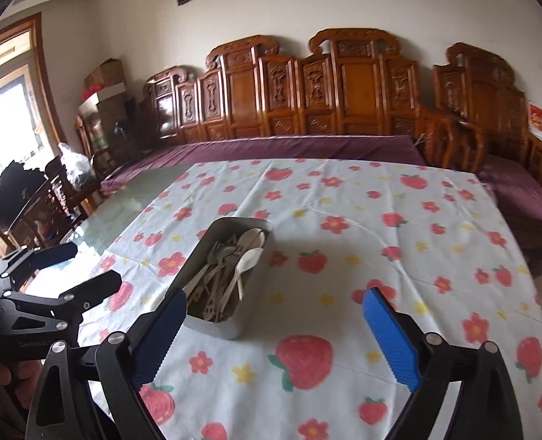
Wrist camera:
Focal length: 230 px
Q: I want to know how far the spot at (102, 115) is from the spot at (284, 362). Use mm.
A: 2130mm
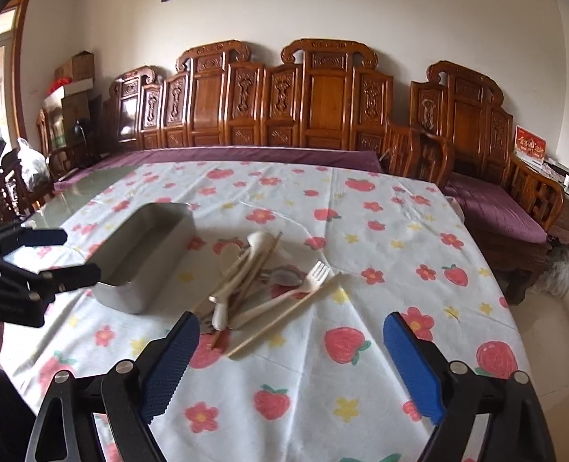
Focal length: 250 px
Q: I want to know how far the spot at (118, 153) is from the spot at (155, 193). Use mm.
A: 1406mm
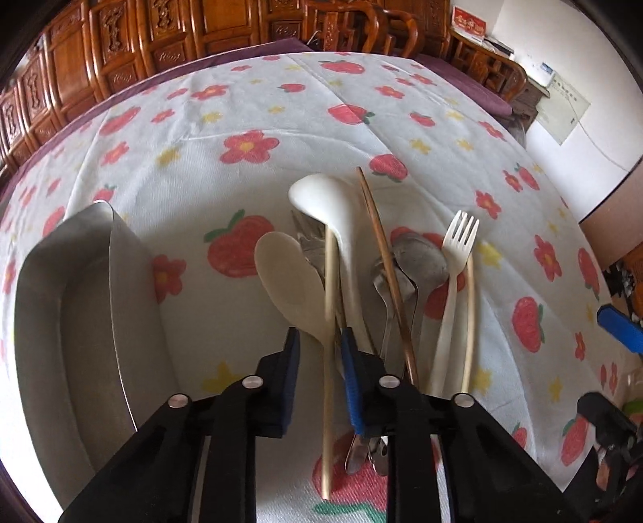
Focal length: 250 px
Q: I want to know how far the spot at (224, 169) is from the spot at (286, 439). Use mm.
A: 205mm
